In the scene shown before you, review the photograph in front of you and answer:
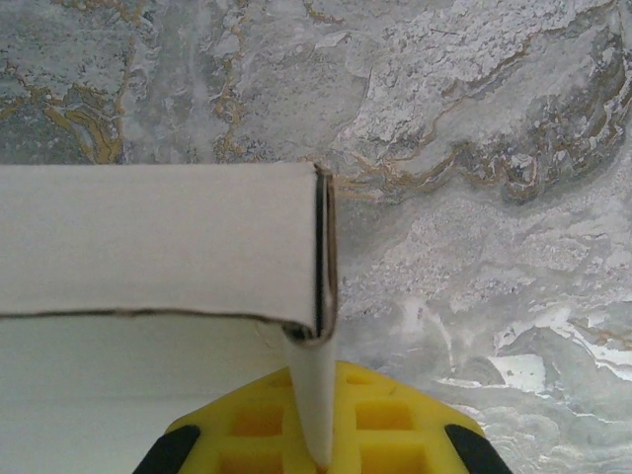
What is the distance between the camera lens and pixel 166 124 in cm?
15.0

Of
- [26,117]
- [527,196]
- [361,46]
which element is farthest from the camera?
[527,196]

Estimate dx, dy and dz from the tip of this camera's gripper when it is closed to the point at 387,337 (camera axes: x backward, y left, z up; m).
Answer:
(-0.083, -0.031, -0.010)

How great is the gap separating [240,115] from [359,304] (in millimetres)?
96

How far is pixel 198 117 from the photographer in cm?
15.2

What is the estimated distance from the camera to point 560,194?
0.192m

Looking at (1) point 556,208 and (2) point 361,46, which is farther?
(1) point 556,208

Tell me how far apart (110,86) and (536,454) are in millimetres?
264

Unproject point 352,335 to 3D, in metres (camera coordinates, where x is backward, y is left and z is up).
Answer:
(-0.173, -0.016, -0.044)

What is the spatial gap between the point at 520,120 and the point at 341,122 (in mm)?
90

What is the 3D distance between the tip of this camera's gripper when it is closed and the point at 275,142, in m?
0.101

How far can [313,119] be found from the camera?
0.162 metres

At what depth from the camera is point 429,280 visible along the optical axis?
7.05 inches

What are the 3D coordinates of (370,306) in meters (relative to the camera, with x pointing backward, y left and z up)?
(-0.174, -0.024, -0.031)

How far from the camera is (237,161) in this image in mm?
157

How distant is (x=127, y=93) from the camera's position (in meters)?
0.146

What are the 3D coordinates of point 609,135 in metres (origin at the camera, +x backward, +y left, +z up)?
(-0.196, -0.150, 0.052)

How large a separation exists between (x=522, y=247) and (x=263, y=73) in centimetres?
14.6

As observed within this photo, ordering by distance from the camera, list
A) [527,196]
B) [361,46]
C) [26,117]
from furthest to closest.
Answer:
[527,196] > [361,46] > [26,117]

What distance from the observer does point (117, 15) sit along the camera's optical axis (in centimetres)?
14.3

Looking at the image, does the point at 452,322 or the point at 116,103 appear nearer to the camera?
the point at 116,103

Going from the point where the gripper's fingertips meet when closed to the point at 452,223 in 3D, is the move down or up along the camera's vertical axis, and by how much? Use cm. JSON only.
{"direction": "up", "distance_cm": 4.2}

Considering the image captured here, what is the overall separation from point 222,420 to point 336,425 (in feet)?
0.064

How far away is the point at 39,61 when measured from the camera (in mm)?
139

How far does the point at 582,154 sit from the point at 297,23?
15.3 centimetres

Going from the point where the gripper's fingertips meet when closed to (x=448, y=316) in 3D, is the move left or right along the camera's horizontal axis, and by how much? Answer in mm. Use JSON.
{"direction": "right", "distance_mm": 61}

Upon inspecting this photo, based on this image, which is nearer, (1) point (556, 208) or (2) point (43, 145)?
(2) point (43, 145)
